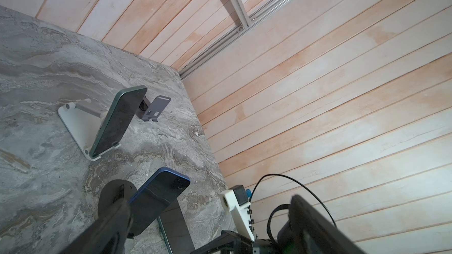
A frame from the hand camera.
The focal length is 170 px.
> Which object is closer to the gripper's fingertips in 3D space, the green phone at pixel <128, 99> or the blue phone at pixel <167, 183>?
the blue phone
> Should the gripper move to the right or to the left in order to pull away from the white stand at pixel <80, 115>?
right
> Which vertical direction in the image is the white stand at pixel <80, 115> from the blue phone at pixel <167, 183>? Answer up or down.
up
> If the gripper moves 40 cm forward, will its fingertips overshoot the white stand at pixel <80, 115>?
yes
